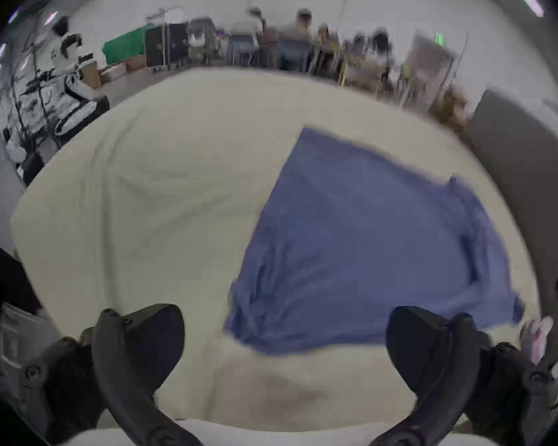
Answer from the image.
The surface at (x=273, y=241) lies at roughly 276 millimetres from the camera.
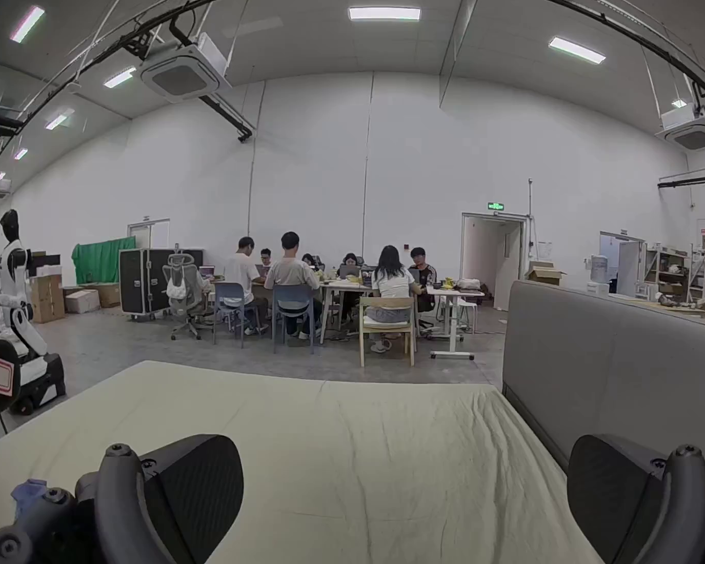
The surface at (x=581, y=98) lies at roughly 4703 millimetres from the camera.
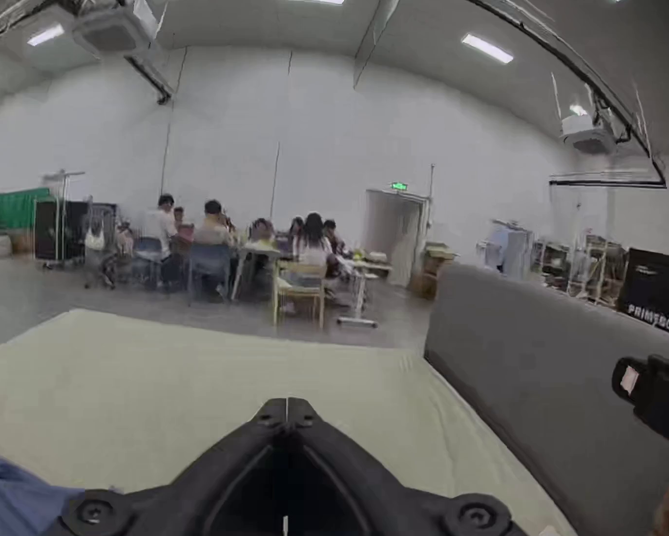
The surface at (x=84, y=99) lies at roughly 4337 millimetres from the camera.
